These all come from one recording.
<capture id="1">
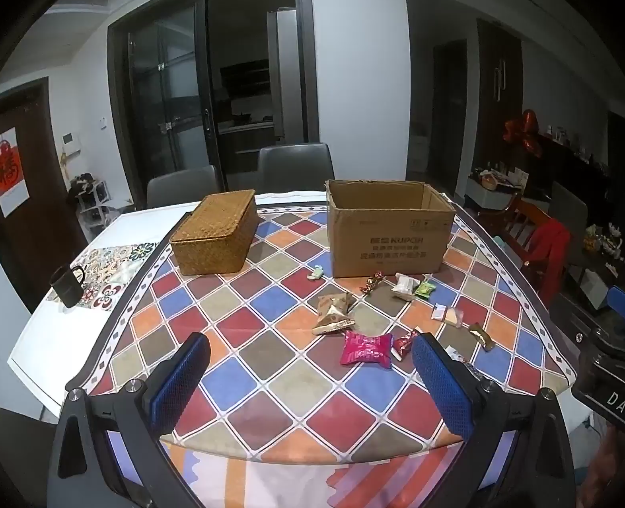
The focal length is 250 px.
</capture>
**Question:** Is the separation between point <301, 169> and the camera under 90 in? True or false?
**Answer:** true

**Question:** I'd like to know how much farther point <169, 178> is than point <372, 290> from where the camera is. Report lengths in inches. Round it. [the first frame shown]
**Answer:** Something like 19 in.

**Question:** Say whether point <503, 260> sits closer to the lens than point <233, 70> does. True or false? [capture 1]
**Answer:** true

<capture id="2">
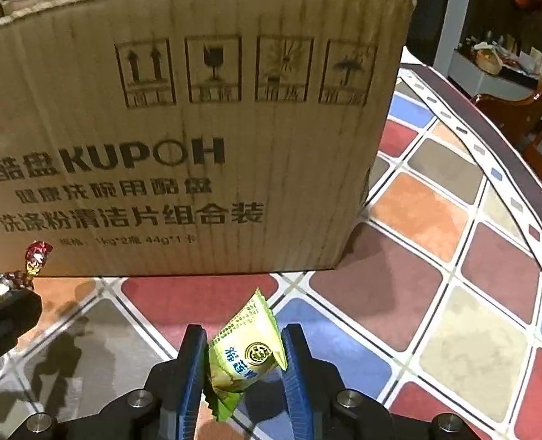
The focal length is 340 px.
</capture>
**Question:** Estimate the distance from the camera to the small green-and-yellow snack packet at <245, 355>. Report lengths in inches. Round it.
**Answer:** 4 in or so.

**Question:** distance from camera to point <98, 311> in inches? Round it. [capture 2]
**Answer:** It's 7 in away.

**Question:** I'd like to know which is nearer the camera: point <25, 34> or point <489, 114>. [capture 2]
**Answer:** Point <25, 34> is nearer the lens.

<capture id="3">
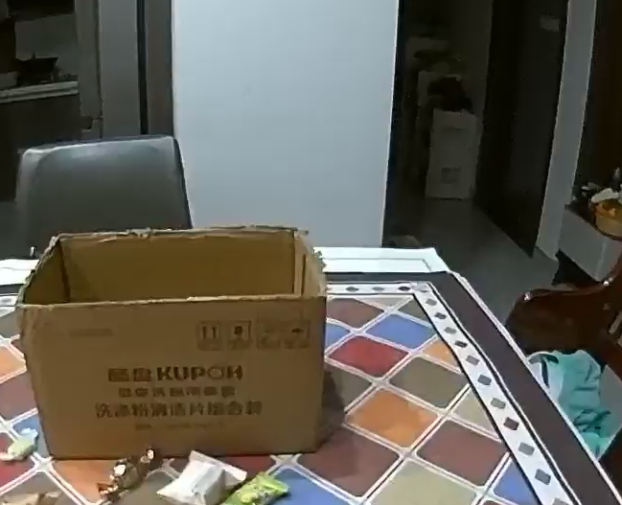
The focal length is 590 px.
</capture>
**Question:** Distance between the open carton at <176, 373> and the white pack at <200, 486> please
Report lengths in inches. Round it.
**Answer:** Straight line: 3 in.

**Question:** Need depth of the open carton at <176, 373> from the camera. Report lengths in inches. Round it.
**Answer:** 17 in.

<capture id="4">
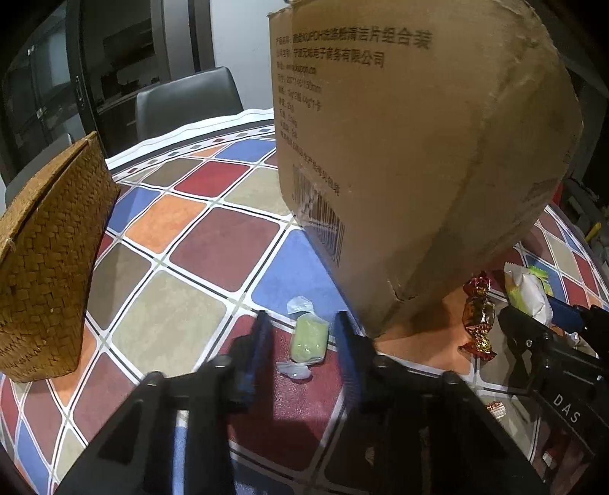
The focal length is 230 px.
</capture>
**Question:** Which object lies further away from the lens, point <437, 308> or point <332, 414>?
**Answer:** Point <437, 308>, it's more distant.

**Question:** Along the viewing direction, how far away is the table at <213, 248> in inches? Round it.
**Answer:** It's roughly 6 in from the lens.

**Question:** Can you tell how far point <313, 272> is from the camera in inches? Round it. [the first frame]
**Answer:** Estimated at 19 in.

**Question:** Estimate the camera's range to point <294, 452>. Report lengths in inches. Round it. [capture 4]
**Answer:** The camera is 3 in from point <294, 452>.

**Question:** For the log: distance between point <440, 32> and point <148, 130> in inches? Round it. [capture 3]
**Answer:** approx 121 in

